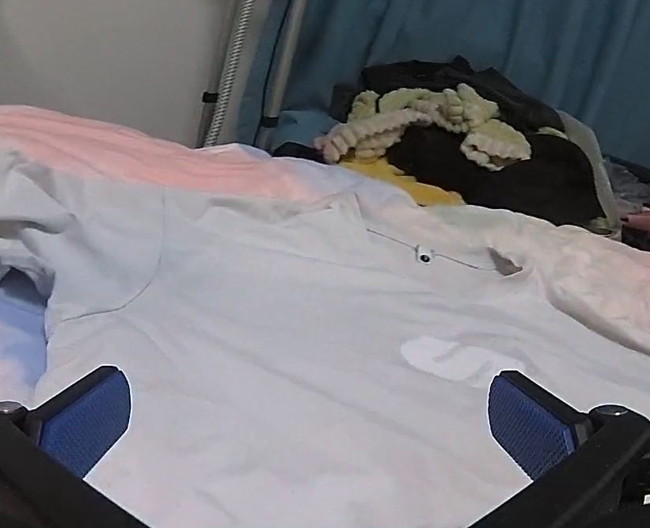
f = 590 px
distance from camera to pixel <55, 345>? Use centimetres. No need to be exact.

around 31 centimeters

distance camera pixel <164, 351>
Use centimetres. No need to be exact.

around 35 centimeters

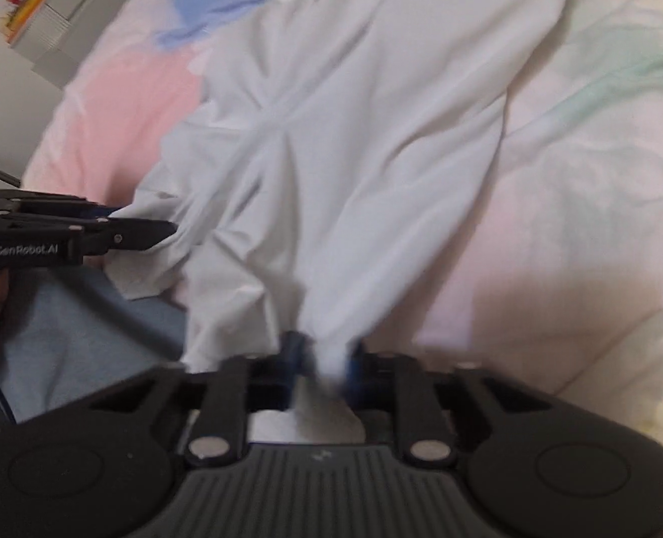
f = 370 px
distance from camera to pixel <524, 366>? Use centimetres. No need to be exact.

around 14 centimeters

distance camera pixel <414, 211>
Use centimetres. No need to be exact.

around 14 centimeters

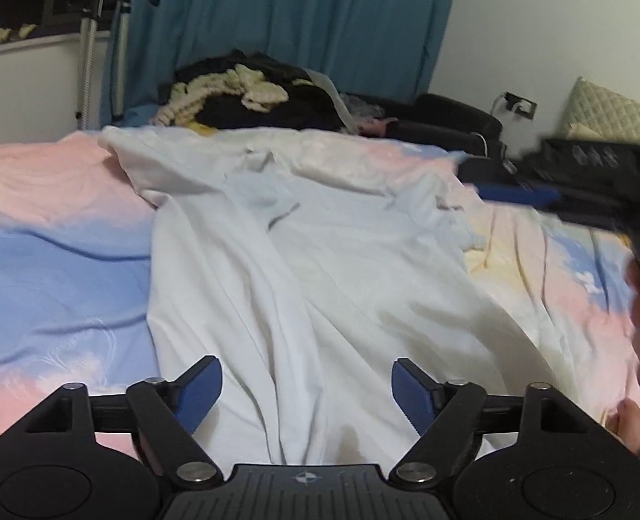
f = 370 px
distance from camera to pixel <397, 136>? Use centimetres. No need to be exact.

around 126 centimeters

distance camera pixel <513, 194>
Use centimetres. No need to be exact.

around 17 centimeters

